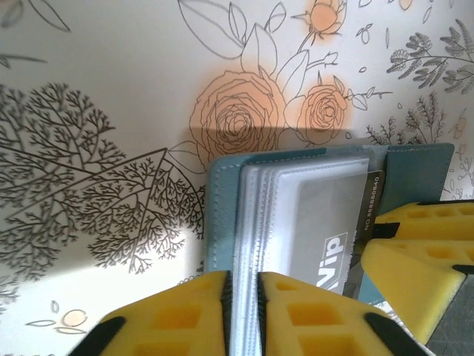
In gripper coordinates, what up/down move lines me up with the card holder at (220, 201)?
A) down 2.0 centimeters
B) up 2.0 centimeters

B

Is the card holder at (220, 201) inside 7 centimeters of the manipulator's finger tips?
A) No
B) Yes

B

